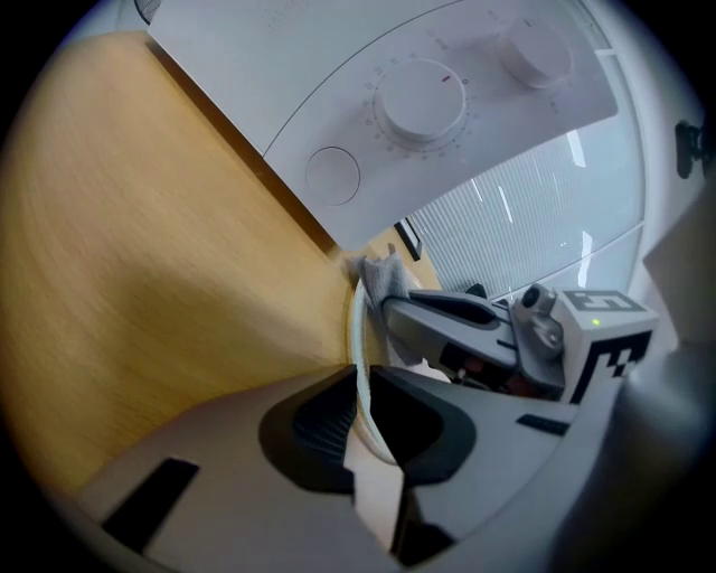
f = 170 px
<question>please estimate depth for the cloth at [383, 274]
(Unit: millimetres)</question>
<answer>135 millimetres</answer>
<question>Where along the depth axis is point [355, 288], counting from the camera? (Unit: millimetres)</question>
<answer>156 millimetres</answer>
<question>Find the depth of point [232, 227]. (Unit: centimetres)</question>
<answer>8 centimetres</answer>
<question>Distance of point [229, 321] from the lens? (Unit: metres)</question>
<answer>0.07 metres</answer>
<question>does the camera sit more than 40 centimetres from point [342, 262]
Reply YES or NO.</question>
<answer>NO</answer>
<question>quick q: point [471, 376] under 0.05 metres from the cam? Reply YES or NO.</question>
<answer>NO</answer>
